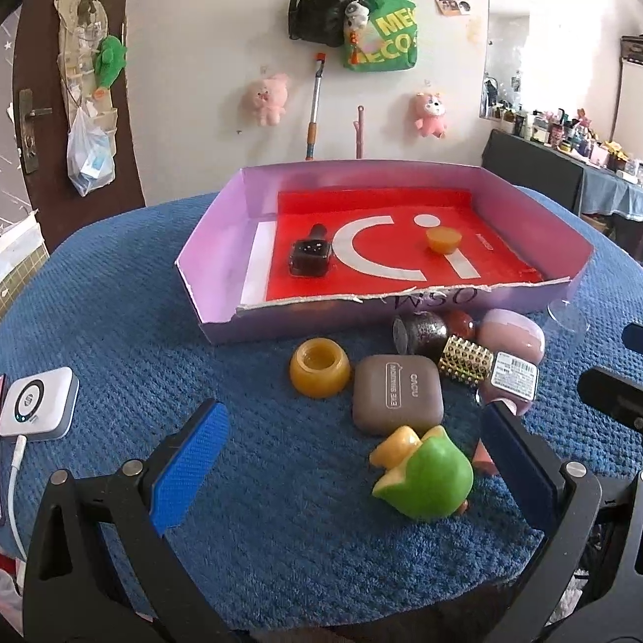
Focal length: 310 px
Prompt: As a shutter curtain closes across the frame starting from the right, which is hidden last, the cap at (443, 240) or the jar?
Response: The jar

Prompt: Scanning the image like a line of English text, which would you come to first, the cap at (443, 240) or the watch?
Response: The watch

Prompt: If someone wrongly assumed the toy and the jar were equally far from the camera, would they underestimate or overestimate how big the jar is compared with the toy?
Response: Underestimate

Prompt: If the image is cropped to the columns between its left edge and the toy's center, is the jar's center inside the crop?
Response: Yes

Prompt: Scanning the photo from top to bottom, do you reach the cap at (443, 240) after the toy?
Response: No

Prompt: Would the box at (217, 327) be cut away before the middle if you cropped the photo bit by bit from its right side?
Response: No

